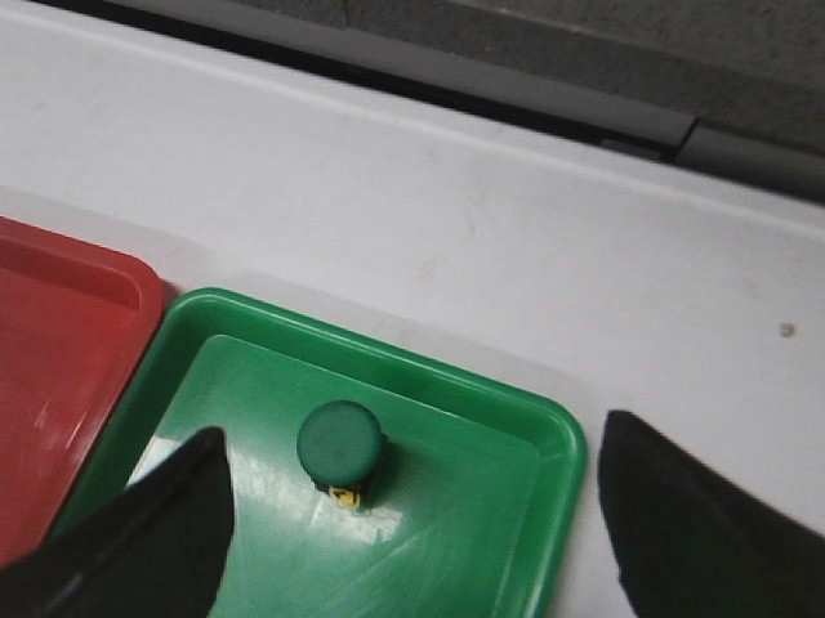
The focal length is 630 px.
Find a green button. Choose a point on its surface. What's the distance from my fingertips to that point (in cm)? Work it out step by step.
Where the fingertips would meet: at (424, 468), depth ≈ 11.7 cm
Green button: at (339, 437), depth ≈ 28.4 cm
Forward = object depth − fingertip depth = 28.4 − 11.7 = 16.7 cm
Right of the fingertips ≈ -3.4 cm
Down from the fingertips ≈ 3.2 cm
Distance = √(forward² + right² + down²) = √(16.7² + (-3.4)² + 3.2²) = 17.3 cm
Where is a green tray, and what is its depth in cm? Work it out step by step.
Position in the image: (459, 534)
Opposite edges: (112, 416), (558, 568)
Span in pixels = √((558 − 112)² + (568 − 416)²) = 471 px
True span ≈ 24.2 cm
Depth = focal length × true span ÷ span in pixels = 630 × 24.2 ÷ 471 = 32.4 cm
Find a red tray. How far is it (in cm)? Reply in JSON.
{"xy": [81, 303], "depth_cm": 39.7}
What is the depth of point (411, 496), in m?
0.35
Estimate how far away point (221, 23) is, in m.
0.46
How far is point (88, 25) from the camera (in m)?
0.49
